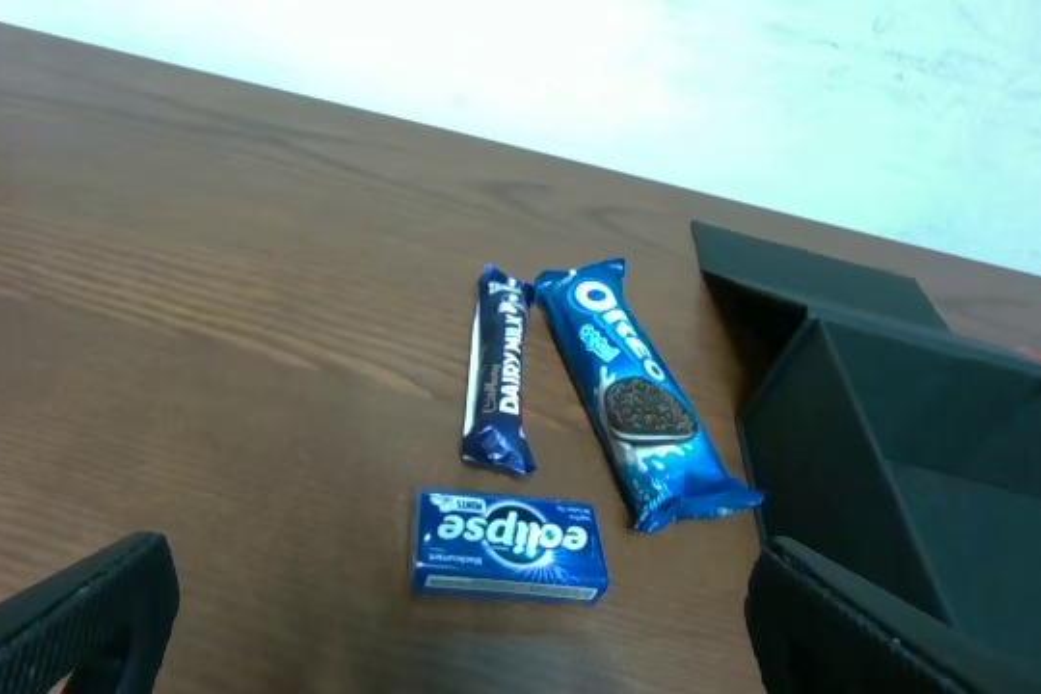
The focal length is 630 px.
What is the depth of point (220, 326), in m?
0.339
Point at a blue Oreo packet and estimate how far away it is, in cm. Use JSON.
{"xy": [677, 484], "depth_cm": 27.1}
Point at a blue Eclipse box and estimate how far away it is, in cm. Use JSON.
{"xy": [511, 548], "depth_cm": 24.5}
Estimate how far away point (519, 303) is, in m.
0.358
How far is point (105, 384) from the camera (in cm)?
29.6
